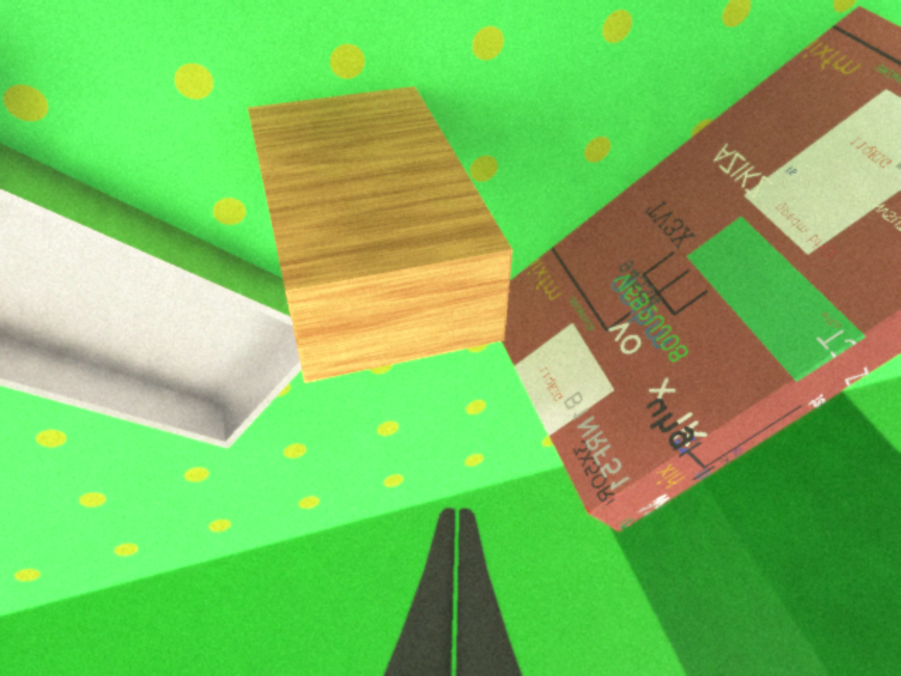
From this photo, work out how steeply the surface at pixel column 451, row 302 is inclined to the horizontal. Approx. 0 degrees.
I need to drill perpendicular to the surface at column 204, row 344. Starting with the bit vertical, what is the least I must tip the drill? Approx. 0 degrees.
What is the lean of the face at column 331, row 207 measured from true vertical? Approx. 0 degrees.
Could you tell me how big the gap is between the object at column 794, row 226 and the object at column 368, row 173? Approx. 0.065m.
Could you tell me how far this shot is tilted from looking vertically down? Approx. 47 degrees.
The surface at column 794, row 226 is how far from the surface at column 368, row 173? Approx. 0.128m.
